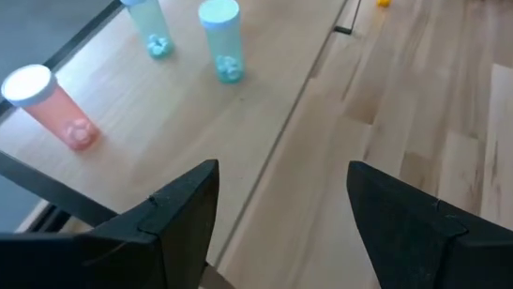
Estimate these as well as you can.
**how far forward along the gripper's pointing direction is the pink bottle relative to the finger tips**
2.7 in.

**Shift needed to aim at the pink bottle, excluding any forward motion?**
Left: 5.2 in and up: 0.2 in.

